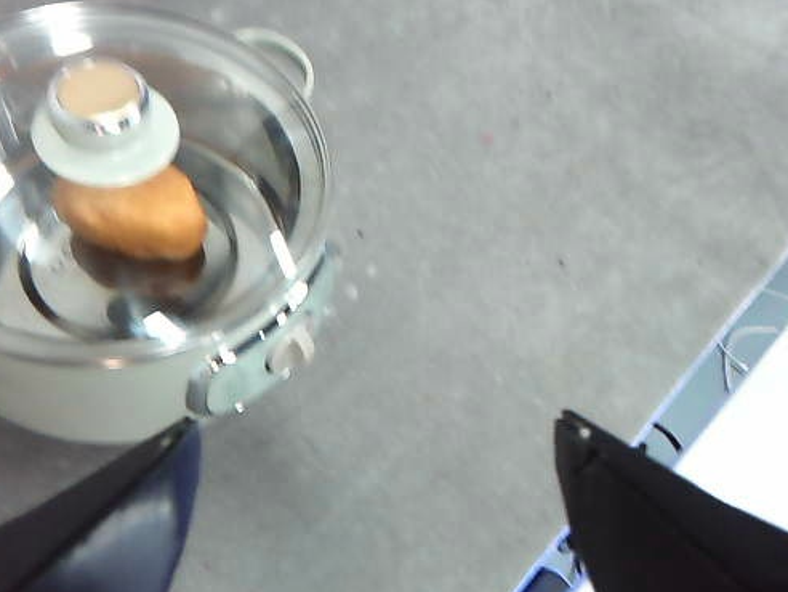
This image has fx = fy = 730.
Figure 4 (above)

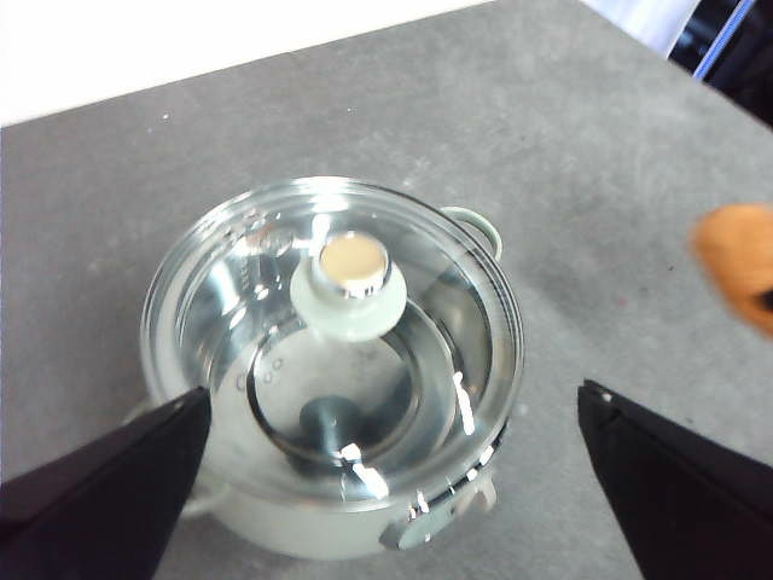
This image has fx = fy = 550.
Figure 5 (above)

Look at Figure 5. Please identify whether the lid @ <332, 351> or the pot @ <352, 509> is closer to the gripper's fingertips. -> The pot
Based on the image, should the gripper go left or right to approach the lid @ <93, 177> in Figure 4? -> Left
